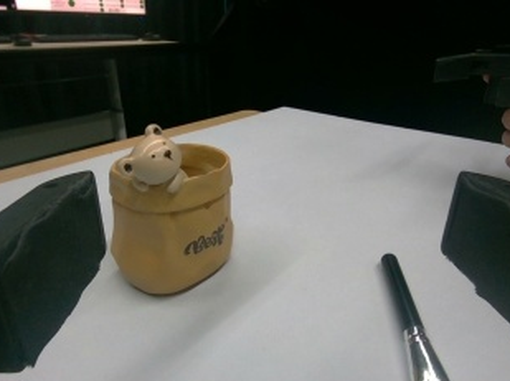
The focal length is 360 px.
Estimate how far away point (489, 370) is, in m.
0.185
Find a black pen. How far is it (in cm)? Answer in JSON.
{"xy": [428, 375], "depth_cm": 17.3}
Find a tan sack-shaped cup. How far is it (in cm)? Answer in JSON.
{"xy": [170, 180], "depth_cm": 19.9}
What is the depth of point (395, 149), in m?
0.509
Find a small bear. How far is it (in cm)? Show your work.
Pixel: (151, 164)
Opposite edges: (135, 145), (179, 189)
Size in the image = √((179 − 135)² + (189 − 145)²) = 62 px
Actual size ≈ 3.4 cm
Depth = focal length × actual size / size in the image = 360 × 3.4 / 62 = 19.7 cm
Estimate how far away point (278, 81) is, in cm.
135.7
